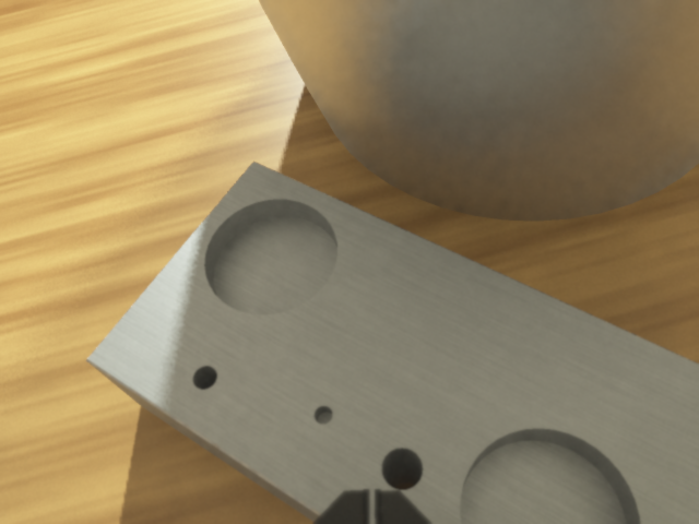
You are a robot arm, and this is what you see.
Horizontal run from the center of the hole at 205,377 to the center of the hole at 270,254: 0.035 m
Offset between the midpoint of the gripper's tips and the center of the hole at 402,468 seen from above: 0.011 m
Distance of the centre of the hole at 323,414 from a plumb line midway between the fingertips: 0.024 m
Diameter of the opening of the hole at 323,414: 0.004 m
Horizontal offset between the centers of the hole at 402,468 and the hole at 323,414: 0.020 m
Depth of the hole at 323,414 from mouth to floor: 0.005 m
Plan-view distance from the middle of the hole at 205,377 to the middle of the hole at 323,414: 0.029 m
